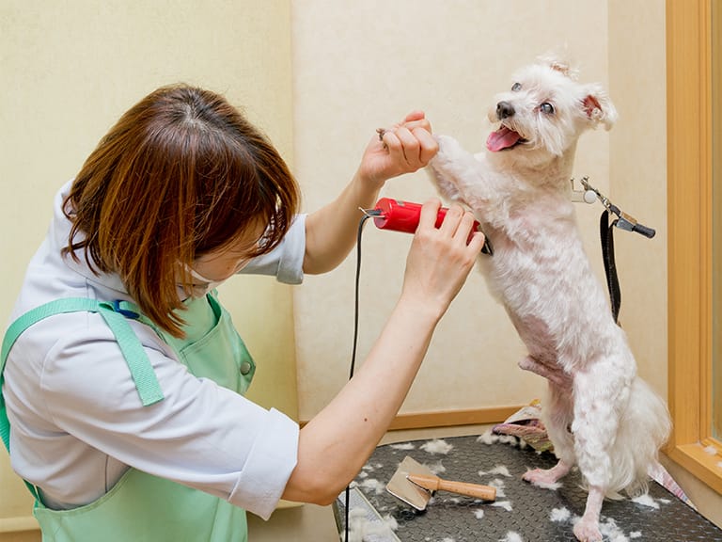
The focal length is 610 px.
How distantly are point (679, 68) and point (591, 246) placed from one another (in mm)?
501

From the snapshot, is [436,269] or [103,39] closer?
[436,269]

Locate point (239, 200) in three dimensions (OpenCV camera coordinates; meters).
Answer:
(-0.14, -0.08, 0.68)

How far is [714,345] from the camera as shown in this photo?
4.41 ft

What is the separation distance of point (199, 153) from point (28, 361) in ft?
0.97

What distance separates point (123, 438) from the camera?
0.68 meters

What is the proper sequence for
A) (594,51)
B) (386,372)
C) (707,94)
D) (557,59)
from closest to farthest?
1. (386,372)
2. (557,59)
3. (707,94)
4. (594,51)

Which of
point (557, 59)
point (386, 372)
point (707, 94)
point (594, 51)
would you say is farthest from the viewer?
point (594, 51)

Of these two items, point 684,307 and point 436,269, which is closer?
point 436,269

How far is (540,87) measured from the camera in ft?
3.25

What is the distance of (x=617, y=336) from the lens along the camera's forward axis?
3.51ft

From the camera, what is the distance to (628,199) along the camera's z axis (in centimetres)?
154

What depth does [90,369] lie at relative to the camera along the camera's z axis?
65cm

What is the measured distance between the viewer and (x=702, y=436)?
1.38m

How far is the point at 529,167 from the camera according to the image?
3.34ft

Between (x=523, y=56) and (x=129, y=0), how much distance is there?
0.94 metres

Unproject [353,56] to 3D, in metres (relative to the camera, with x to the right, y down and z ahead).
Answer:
(-0.02, -0.52, 1.48)

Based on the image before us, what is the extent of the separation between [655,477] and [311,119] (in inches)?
43.4

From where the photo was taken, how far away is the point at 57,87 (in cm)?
133

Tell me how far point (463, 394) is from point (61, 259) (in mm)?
1139

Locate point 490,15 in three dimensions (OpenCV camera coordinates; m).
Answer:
(0.32, -0.63, 1.52)

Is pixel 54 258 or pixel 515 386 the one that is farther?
pixel 515 386

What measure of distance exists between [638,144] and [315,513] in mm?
1208
